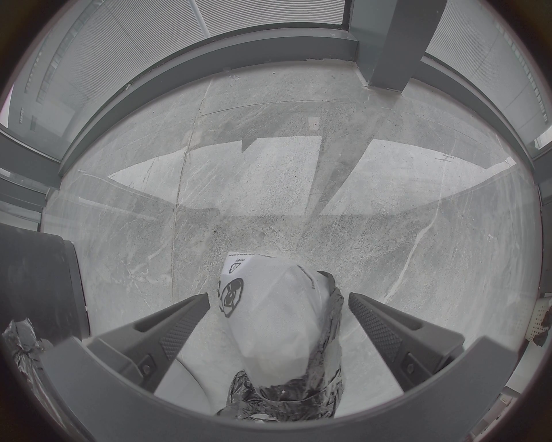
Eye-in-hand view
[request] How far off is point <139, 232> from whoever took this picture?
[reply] 14 centimetres.
